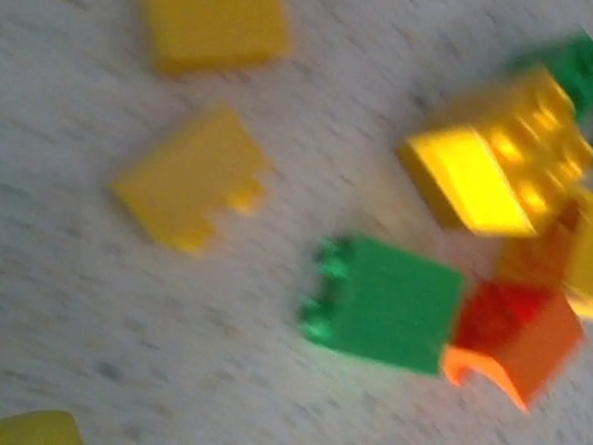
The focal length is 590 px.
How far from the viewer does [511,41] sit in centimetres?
19.6

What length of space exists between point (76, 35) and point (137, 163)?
3.2 centimetres

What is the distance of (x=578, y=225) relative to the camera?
168mm

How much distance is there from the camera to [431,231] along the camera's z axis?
182 millimetres

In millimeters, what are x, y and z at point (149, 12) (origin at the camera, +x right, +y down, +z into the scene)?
(-32, -46, 135)

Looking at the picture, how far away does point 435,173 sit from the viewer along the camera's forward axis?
0.541 feet

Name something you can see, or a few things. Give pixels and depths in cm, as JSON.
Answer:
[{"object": "green lego", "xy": [386, 302], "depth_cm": 15.7}]

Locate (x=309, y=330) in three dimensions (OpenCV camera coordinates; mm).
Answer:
(4, 28, 155)

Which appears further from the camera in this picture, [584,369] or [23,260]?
[584,369]

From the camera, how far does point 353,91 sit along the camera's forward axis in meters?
0.171

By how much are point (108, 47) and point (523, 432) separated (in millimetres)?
176

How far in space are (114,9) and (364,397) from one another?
4.80 inches

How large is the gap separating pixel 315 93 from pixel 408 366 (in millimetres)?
80

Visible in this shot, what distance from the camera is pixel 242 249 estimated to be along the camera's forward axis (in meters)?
0.157

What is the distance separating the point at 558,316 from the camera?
16.2 cm

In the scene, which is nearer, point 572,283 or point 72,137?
point 72,137

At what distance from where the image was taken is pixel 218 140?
0.455 feet
